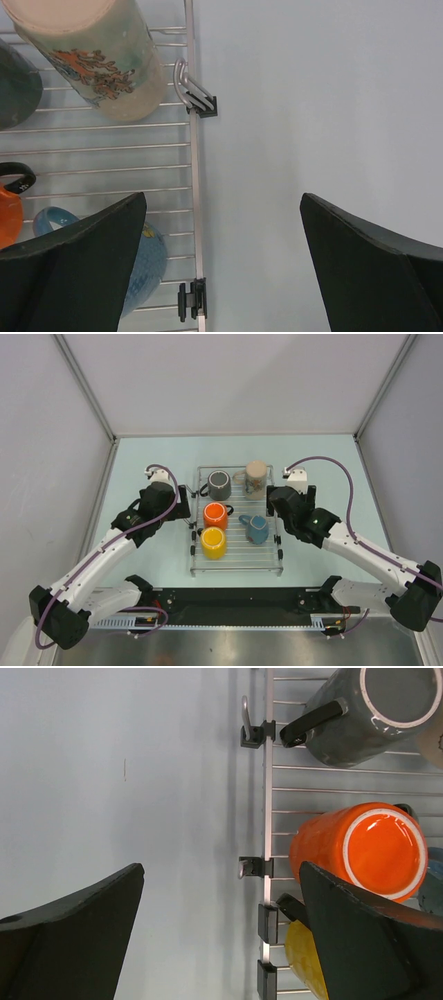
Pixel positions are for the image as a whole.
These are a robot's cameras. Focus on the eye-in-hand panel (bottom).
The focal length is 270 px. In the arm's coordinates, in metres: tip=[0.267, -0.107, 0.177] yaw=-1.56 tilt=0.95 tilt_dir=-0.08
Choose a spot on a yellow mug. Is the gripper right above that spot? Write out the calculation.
Yellow mug: at (308, 958)
Where the gripper would land: (204, 859)
Error right in the image ≈ 0.083 m
Error up in the image ≈ -0.083 m
Image right, in the arm's axes = (cos(yaw), sin(yaw)) = (cos(-1.56), sin(-1.56)) = (0.011, -1.000)
Image up, in the arm's axes = (-sin(yaw), cos(yaw)) = (1.000, 0.011)
Move = error right × image right + error up × image up = 0.083 × (0.011, -1.000) + (-0.083) × (1.000, 0.011) = (-0.082, -0.084) m
Target = tip + move = (0.267, -0.107) + (-0.082, -0.084) = (0.185, -0.191) m
Length of the move = √((-0.082)² + (-0.084)²) = 0.117 m
Lined up (within 0.02 m)? 0.117 ≥ 0.02, so no
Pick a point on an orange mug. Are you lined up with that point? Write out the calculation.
Orange mug: at (360, 851)
Where the gripper would land: (204, 859)
Error right in the image ≈ 0.112 m
Error up in the image ≈ 0.009 m
Image right, in the arm's axes = (cos(yaw), sin(yaw)) = (cos(-1.56), sin(-1.56)) = (0.011, -1.000)
Image up, in the arm's axes = (-sin(yaw), cos(yaw)) = (1.000, 0.011)
Move = error right × image right + error up × image up = 0.112 × (0.011, -1.000) + 0.009 × (1.000, 0.011) = (0.010, -0.112) m
Target = tip + move = (0.267, -0.107) + (0.010, -0.112) = (0.277, -0.219) m
Length of the move = √(0.010² + (-0.112)²) = 0.112 m
Lined up (within 0.02 m)? 0.112 ≥ 0.02, so no
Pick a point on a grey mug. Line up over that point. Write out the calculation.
Grey mug: at (374, 712)
Where the gripper would land: (204, 859)
Error right in the image ≈ 0.121 m
Error up in the image ≈ 0.114 m
Image right, in the arm's axes = (cos(yaw), sin(yaw)) = (cos(-1.56), sin(-1.56)) = (0.011, -1.000)
Image up, in the arm's axes = (-sin(yaw), cos(yaw)) = (1.000, 0.011)
Move = error right × image right + error up × image up = 0.121 × (0.011, -1.000) + 0.114 × (1.000, 0.011) = (0.115, -0.120) m
Target = tip + move = (0.267, -0.107) + (0.115, -0.120) = (0.382, -0.227) m
Length of the move = √(0.115² + (-0.120)²) = 0.166 m
Already lined up (within 0.02 m)? 0.166 ≥ 0.02, so no
